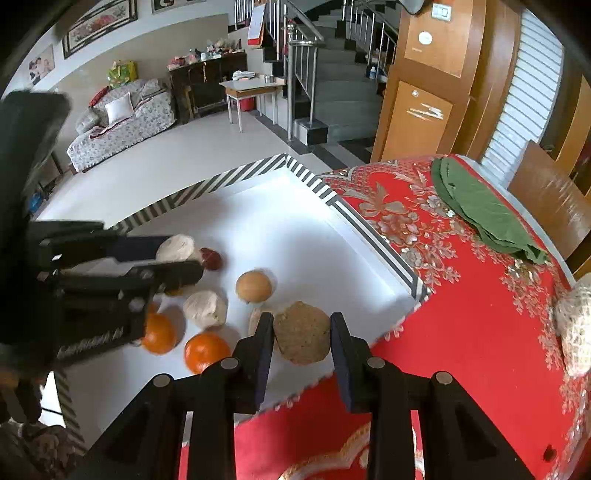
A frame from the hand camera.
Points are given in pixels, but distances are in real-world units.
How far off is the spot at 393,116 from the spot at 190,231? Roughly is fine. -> 107 cm
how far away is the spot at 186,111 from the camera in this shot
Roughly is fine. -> 222 cm
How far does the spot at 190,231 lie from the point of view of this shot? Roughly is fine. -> 23 cm
